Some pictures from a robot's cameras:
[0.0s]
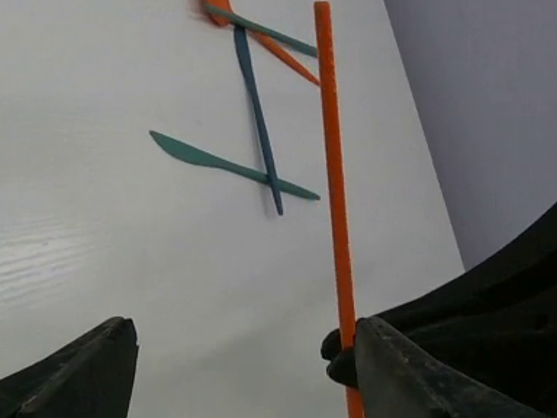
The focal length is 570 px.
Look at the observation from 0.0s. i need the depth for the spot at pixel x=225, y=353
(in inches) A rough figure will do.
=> 16 inches
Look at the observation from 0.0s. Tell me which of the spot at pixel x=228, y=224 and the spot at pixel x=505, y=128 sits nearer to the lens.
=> the spot at pixel x=228, y=224
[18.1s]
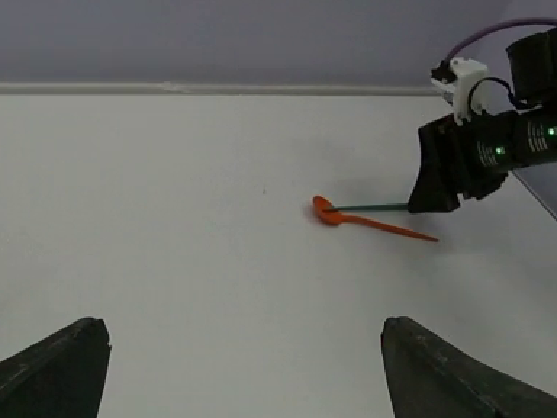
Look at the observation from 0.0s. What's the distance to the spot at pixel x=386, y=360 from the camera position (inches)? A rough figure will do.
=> 4 inches
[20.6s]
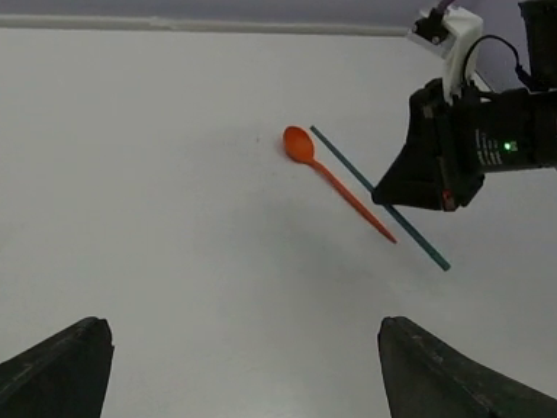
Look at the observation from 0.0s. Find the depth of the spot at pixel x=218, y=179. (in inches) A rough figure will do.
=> 17 inches
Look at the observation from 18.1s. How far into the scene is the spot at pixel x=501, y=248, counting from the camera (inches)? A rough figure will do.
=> 30 inches
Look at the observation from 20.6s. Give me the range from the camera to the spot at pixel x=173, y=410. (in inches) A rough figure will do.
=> 16 inches
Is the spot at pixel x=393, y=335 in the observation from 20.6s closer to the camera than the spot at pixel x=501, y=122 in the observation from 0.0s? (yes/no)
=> yes
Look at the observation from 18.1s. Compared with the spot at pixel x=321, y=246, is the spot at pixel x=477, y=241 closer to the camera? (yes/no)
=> no
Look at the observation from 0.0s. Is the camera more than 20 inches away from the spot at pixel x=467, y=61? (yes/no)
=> yes
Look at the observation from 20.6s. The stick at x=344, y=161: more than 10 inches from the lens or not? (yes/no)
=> yes
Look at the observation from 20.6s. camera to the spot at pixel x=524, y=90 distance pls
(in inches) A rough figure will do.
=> 17 inches
